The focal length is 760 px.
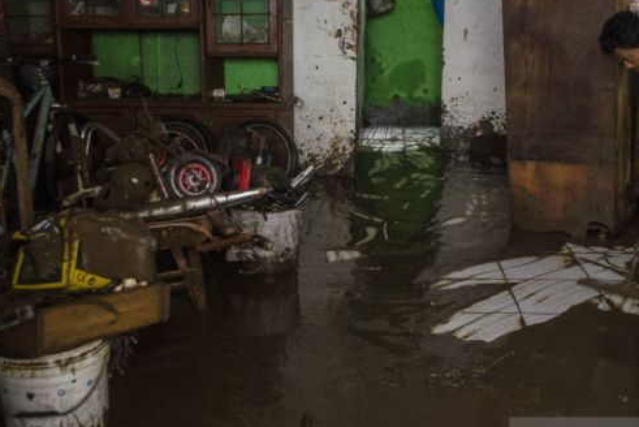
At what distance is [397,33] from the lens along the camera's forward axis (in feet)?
31.1

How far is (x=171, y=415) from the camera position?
312 cm

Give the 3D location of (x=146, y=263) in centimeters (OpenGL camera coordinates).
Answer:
(-66, -19, -298)

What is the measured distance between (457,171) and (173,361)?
472cm

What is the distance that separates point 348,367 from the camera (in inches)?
138

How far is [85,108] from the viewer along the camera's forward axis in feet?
22.3

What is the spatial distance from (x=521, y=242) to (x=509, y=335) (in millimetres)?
1547

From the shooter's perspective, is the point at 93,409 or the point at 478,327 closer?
the point at 93,409

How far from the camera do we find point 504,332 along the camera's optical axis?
3.80 meters

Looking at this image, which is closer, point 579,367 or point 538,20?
point 579,367

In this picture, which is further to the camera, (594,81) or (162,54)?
(162,54)

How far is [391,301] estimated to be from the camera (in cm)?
427

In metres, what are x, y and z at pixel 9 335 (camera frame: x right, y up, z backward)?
(-1.03, -0.40, -2.63)

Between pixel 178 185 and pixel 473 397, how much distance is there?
99.9 inches

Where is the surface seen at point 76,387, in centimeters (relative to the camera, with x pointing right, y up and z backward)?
(-84, -60, -272)

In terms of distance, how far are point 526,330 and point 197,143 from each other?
3690mm

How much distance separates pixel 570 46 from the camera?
191 inches

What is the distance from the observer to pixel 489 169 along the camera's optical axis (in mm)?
7747

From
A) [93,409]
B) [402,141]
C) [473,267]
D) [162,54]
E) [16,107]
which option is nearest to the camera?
[93,409]

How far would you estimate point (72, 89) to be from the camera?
698 cm

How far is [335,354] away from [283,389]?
0.40 m

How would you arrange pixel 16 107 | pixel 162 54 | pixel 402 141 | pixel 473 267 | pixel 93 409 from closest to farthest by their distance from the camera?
pixel 93 409 → pixel 16 107 → pixel 473 267 → pixel 162 54 → pixel 402 141

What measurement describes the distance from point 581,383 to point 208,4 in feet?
15.2
